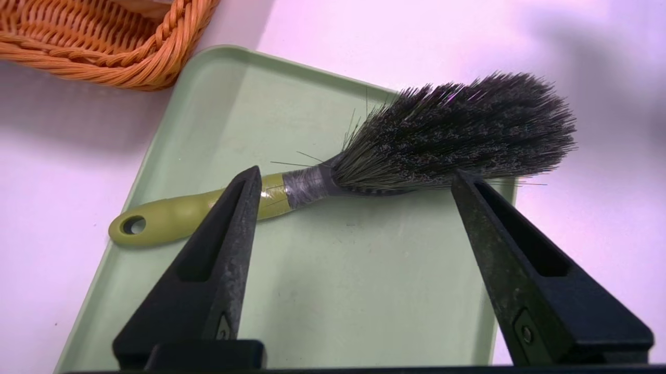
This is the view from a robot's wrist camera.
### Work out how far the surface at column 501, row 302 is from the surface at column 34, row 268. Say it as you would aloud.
Two hundred ninety millimetres.

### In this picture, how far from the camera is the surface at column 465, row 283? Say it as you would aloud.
Two hundred forty-five millimetres.

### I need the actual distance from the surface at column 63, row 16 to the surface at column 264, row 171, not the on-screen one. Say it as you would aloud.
One hundred ninety-three millimetres.

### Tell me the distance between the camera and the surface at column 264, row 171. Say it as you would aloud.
Two hundred fifty-two millimetres.

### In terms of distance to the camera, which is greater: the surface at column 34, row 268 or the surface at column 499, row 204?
The surface at column 34, row 268.

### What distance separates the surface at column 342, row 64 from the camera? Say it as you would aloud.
Two hundred seventy-nine millimetres.

